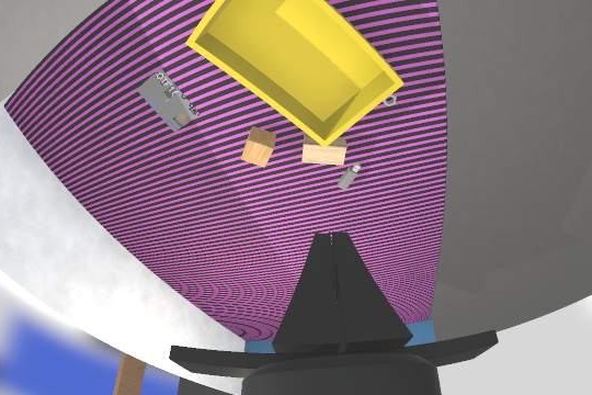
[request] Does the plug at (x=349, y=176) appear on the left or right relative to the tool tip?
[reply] For the plug at (x=349, y=176), it's right.
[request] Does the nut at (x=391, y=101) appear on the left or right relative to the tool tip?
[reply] For the nut at (x=391, y=101), it's right.
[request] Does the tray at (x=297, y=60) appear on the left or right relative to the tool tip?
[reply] For the tray at (x=297, y=60), it's left.
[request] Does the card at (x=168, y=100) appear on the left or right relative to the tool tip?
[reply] For the card at (x=168, y=100), it's left.
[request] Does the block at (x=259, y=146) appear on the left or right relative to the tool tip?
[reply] For the block at (x=259, y=146), it's left.
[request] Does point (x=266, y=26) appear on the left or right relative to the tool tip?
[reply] For point (x=266, y=26), it's left.
